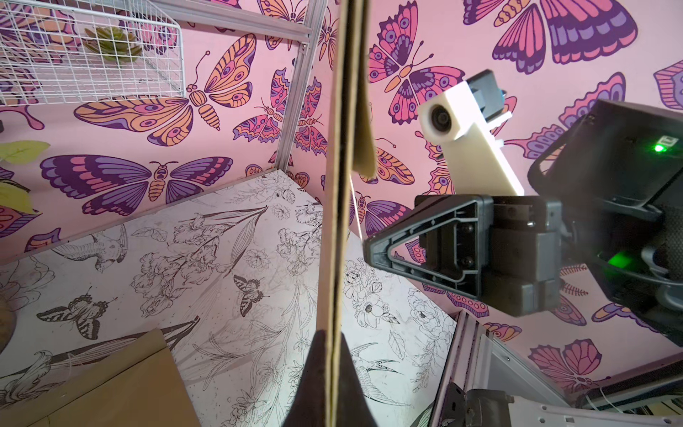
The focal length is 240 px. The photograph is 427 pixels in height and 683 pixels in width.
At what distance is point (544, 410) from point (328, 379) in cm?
45.6

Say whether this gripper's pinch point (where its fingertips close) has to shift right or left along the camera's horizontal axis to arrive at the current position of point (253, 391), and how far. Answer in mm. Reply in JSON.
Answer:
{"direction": "left", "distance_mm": 128}

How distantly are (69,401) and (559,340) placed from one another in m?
0.915

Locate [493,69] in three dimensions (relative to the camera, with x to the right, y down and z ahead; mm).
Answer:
(317, -253, 463)

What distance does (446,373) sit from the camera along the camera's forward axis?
528mm

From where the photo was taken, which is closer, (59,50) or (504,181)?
(504,181)

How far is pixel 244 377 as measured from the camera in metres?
0.409

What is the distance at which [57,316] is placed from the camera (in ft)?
1.259

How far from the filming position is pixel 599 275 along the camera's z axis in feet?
0.634

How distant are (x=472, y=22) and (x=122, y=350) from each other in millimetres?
808

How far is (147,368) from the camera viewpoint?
1.225 feet

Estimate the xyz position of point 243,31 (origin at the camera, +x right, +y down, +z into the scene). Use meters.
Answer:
(-0.191, -0.369, 0.531)

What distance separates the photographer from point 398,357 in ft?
1.718

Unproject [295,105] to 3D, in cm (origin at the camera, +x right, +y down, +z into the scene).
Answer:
(-11.0, -30.8, 76.5)

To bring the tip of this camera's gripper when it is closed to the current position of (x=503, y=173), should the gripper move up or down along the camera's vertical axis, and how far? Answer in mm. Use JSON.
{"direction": "up", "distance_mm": 73}

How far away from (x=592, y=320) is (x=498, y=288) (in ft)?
1.949

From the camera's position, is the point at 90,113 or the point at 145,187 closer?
the point at 90,113

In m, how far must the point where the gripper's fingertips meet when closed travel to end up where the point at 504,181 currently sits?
0.154

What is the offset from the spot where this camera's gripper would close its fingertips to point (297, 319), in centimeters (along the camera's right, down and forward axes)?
(-6.9, 16.7, 41.4)

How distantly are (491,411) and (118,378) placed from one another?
55.9cm

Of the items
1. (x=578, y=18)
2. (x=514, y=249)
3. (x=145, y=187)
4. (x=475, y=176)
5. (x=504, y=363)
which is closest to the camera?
(x=514, y=249)

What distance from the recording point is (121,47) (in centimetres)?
34.1

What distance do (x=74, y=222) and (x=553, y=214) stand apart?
72.9 centimetres

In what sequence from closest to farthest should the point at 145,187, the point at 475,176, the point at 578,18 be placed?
the point at 475,176, the point at 578,18, the point at 145,187

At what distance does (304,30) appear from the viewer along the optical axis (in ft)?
2.056

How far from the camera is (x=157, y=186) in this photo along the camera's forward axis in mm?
578
